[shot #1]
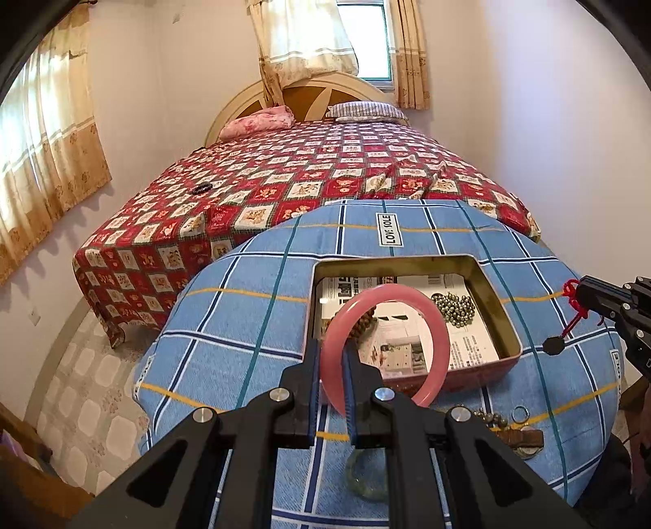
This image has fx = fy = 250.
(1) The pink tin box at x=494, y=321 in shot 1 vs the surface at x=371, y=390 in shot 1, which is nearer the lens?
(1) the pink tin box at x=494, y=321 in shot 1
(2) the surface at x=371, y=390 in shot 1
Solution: (2)
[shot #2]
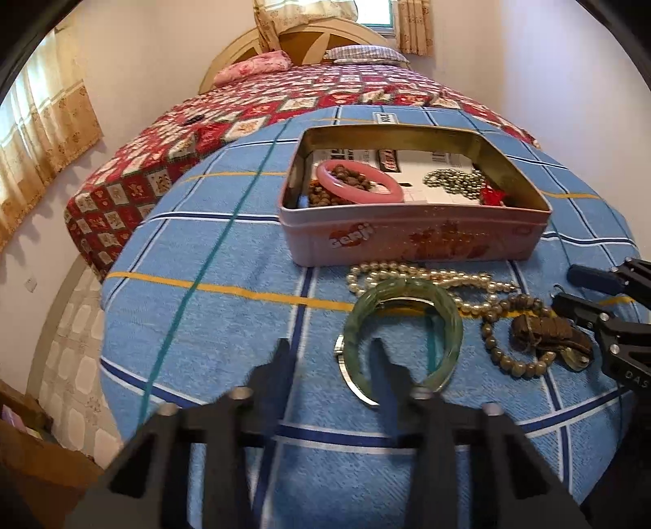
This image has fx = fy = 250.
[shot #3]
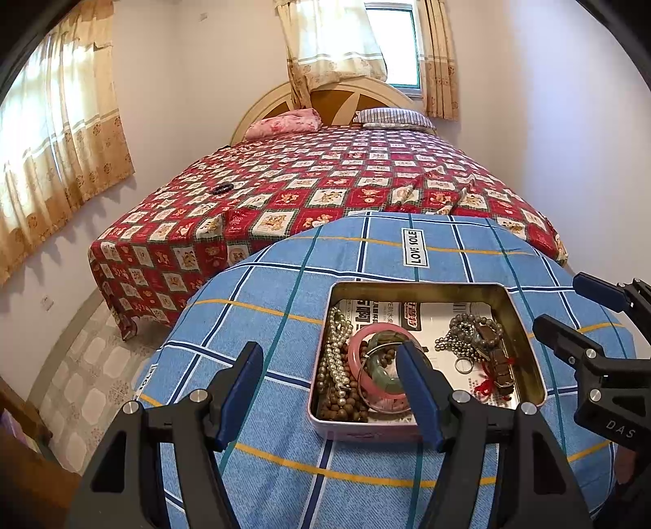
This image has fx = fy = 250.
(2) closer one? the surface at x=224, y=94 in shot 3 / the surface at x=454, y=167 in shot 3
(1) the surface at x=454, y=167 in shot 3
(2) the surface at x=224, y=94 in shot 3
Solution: (1)
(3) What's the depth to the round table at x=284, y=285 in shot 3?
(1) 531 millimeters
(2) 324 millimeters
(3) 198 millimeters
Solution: (2)
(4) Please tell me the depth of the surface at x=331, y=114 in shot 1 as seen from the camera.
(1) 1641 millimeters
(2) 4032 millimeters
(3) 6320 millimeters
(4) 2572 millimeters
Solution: (1)
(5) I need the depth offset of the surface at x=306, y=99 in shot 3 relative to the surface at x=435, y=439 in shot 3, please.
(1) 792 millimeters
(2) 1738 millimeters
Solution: (2)
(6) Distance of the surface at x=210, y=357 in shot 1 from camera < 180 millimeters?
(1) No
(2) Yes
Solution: (1)
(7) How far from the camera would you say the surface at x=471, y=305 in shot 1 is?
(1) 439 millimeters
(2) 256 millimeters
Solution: (2)
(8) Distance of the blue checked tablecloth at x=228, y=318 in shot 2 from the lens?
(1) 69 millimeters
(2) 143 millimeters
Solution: (2)
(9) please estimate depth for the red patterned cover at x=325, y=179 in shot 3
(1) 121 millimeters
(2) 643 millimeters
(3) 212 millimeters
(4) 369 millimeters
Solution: (2)
